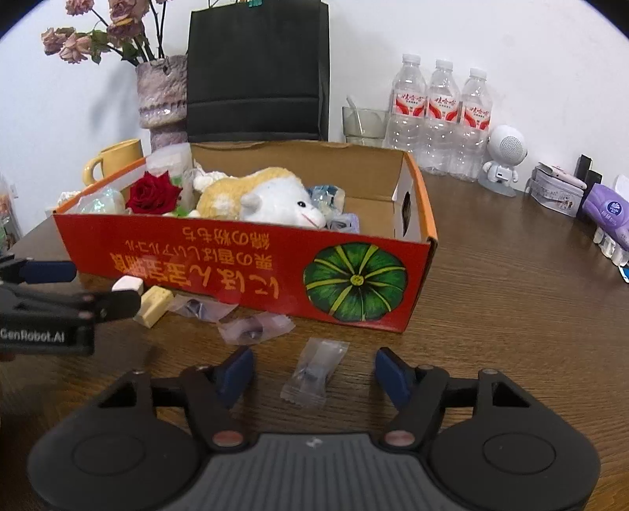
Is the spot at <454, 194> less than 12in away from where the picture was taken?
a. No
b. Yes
a
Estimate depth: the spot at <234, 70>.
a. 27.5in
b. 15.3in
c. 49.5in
b
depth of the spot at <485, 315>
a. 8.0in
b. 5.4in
a
